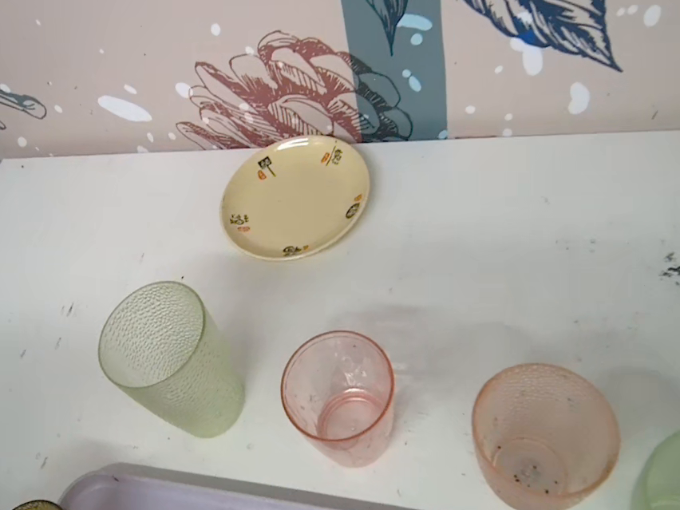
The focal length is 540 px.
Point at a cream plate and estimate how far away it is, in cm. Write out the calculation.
Position in the image: (298, 192)
Endpoints: (223, 228), (367, 167)
Span in the image = sqrt((367 - 223)^2 + (228 - 167)^2) = 156 px
Actual span: about 15.2 cm
Distance = focal length * actual span / span in the image = 540 * 15.2 / 156 = 52.6 cm
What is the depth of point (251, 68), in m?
0.553
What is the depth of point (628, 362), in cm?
37.7
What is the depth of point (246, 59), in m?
0.545
